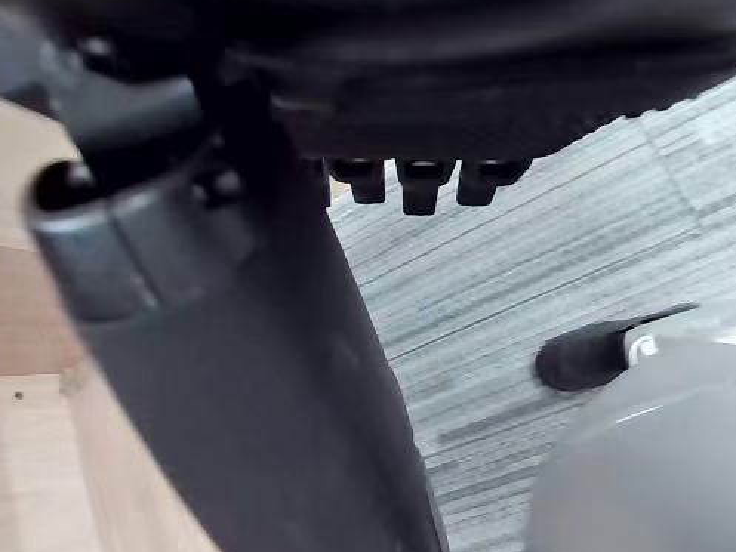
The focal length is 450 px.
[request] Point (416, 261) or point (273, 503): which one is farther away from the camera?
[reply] point (416, 261)
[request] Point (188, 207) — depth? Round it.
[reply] ~0.04m
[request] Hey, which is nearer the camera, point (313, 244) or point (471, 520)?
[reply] point (313, 244)
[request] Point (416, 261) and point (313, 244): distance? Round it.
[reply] ~0.58m
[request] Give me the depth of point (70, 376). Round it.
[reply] ~0.72m
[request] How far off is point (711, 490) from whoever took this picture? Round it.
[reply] ~0.07m
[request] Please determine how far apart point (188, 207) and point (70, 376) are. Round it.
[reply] ~0.83m
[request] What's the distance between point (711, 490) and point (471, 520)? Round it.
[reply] ~0.57m
